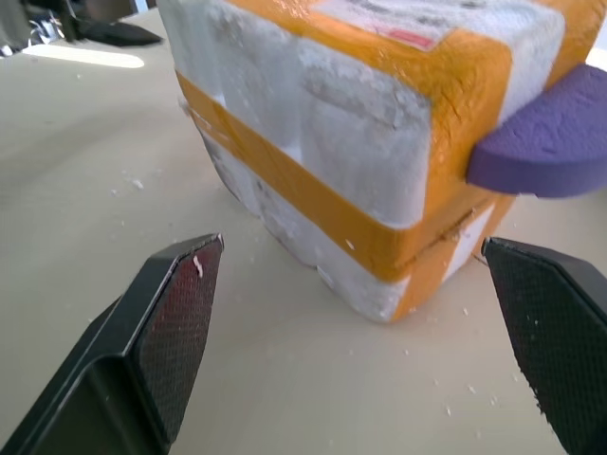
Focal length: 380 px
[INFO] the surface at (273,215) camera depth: 11.7 inches.
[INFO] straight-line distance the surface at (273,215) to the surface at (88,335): 9.4 inches.
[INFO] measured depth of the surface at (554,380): 2.8 inches.
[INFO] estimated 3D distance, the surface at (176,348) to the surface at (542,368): 2.9 inches.
